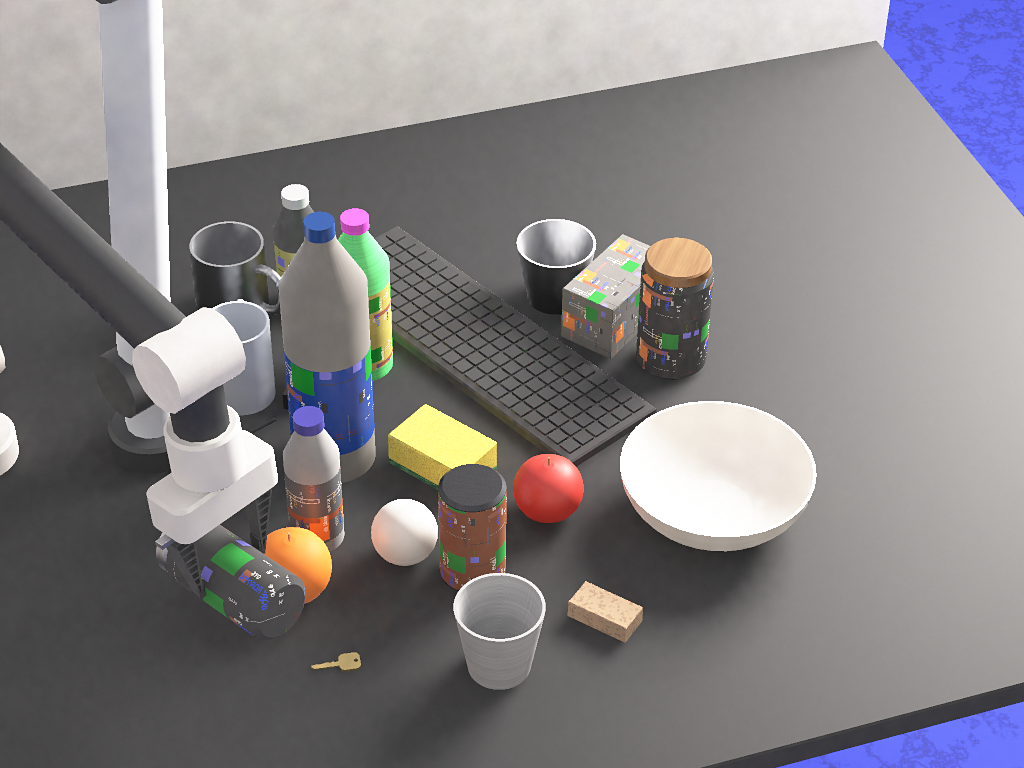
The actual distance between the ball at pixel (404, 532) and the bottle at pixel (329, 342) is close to 0.2 metres.
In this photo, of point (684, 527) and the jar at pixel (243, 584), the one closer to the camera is the jar at pixel (243, 584).
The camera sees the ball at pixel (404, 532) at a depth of 2.1 metres.
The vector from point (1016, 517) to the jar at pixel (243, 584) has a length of 0.8 metres.
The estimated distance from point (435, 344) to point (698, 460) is 0.3 metres.
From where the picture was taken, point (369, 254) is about 2.3 metres away.
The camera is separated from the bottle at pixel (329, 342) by 2.1 metres.
